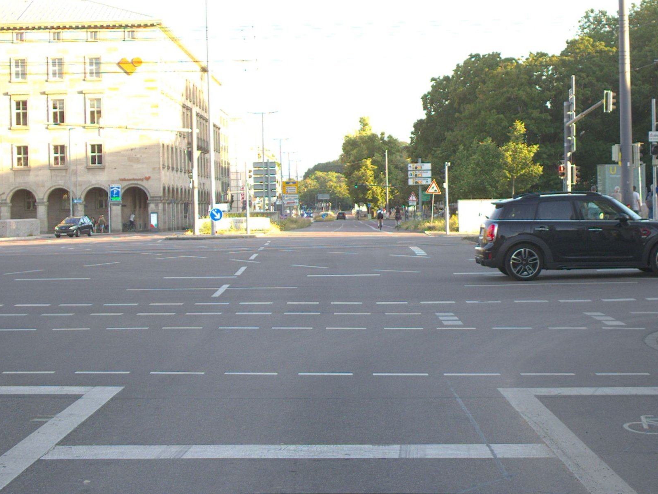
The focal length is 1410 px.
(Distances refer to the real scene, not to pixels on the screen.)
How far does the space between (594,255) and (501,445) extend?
55.1ft

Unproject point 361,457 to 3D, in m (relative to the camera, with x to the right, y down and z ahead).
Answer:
(0.21, 1.34, 9.06)

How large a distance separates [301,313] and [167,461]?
11279 mm

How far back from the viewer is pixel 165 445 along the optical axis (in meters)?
9.42

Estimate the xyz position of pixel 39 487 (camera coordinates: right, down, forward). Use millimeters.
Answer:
(-1668, 1373, 8138)

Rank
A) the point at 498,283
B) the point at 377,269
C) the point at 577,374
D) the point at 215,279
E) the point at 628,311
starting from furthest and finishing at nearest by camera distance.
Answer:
the point at 377,269 > the point at 215,279 > the point at 498,283 > the point at 628,311 > the point at 577,374

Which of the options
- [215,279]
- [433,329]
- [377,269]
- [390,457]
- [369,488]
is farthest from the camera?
[377,269]

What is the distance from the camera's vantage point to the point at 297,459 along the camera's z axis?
29.2 feet

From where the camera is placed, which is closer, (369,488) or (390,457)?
(369,488)

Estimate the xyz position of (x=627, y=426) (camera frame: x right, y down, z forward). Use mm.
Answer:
(2163, 1292, 10203)

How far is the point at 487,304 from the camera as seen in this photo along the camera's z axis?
70.5 feet

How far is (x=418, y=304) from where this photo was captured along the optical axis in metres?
21.5

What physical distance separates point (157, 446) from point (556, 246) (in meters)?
17.3

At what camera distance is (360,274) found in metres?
28.5

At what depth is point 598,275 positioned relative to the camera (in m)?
27.0

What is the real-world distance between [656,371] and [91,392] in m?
5.46

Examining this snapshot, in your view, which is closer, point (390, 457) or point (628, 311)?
point (390, 457)

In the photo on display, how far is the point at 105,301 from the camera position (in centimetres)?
2243

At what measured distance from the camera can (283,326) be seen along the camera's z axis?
59.2 feet

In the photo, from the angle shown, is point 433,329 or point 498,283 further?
point 498,283

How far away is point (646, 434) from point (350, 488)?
2770 millimetres

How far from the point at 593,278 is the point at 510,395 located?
14440 millimetres

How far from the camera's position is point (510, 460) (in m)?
8.82
